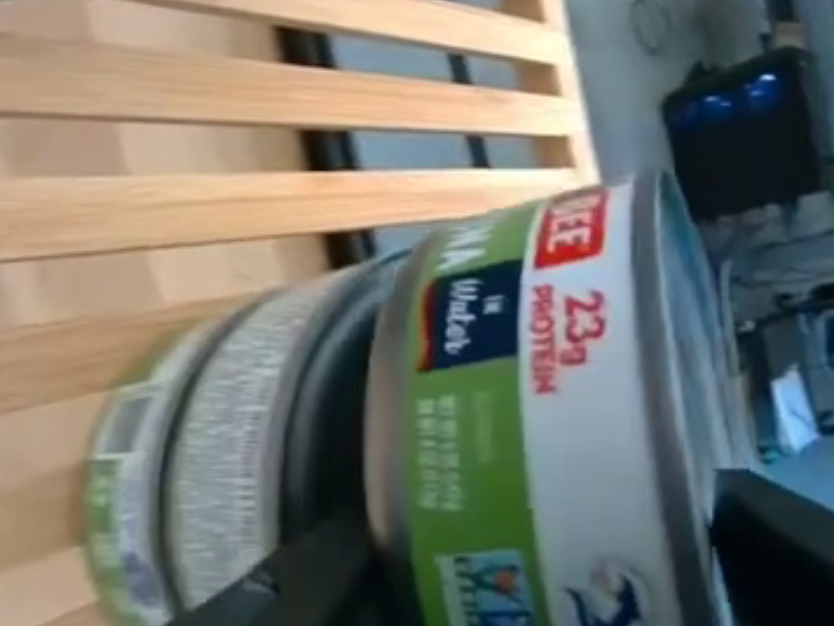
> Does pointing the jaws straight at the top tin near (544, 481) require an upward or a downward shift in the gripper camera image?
Up.
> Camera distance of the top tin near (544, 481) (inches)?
3.4 in.
